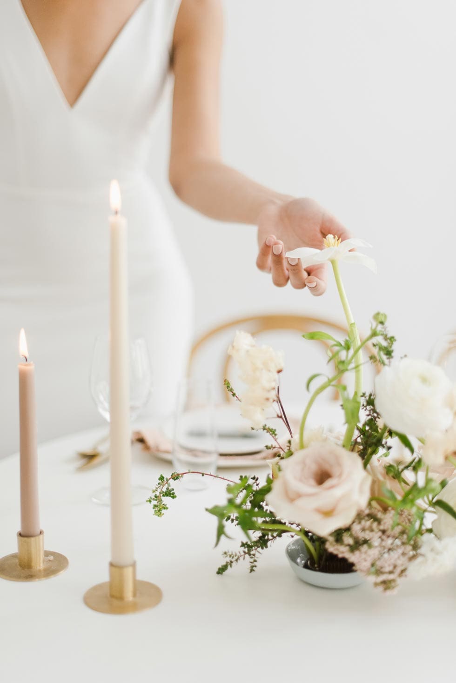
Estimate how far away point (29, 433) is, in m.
0.739
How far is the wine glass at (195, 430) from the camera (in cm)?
108.4
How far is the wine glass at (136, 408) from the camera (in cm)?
108.1
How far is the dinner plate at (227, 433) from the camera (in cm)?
119.9
